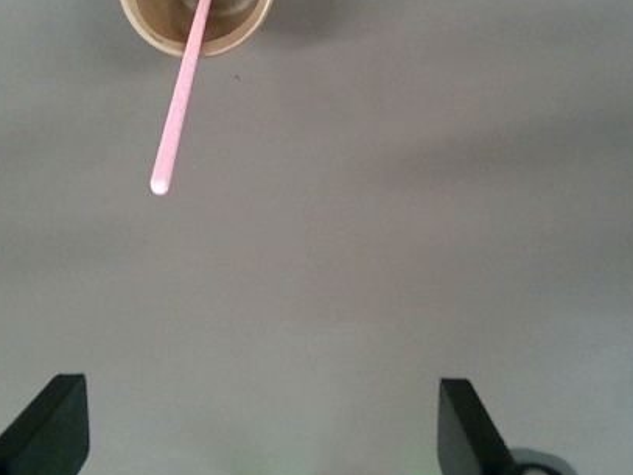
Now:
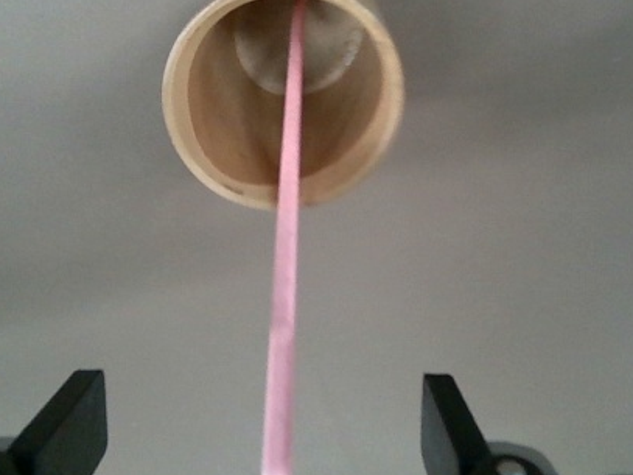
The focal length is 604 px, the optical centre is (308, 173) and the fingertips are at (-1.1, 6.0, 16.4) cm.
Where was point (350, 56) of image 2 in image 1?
out of view
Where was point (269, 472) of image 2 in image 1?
[155, 180]
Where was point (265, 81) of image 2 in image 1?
[189, 1]
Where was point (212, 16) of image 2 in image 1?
out of view
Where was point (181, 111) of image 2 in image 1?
out of view
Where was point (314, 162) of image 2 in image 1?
[216, 36]
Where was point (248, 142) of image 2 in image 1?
[170, 26]
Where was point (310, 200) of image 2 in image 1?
[208, 53]
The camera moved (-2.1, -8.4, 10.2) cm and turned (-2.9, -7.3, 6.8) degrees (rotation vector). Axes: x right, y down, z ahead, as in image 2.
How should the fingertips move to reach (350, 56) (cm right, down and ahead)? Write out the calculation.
In image 1: out of view, so can't triangulate
Depth ≈ 30.9 cm
Right of the camera = (x - centre x) · depth / focal length = (350 - 308) · 30.9 / 604 = 2.1 cm
Down from the camera = (y - centre y) · depth / focal length = (56 - 173) · 30.9 / 604 = -6.0 cm
Offset = (right, down, depth) - fingertips = (2.1, -6.0, 30.9) - (-1.1, 6.0, 16.4) = (3.2, -12.0, 14.5) cm
Between the fingers? no
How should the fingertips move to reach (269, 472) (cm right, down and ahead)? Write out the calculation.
In image 1: (155, 180)
Lens distortion: small
With the camera's turn undone = (155, 180) rotated by (2.9, 7.3, -6.8) degrees = (235, 163)
Parallax in y = 163 - 472 = -309 px
Pixels from centre = 163 - 173 = -10 px
Depth = (focal length · move down - pixels from centre · move ahead) / parallax = (604 · (-8.4) - (-10) · 10.2) / (-309) = (-5073.6 - (-102)) / (-309) = -4971.6 / (-309) = 16.1 cm
Right of the camera = (x - centre x) · depth / focal length = (269 - 308) · 16.1 / 604 = -1.0 cm
Down from the camera = (y - centre y) · depth / focal length = (472 - 173) · 16.1 / 604 = 8.0 cm
Offset = (right, down, depth) - fingertips = (-1.0, 8.0, 16.1) - (-1.1, 6.0, 16.4) = (0.1, 2.0, -0.3) cm
Between the fingers? no
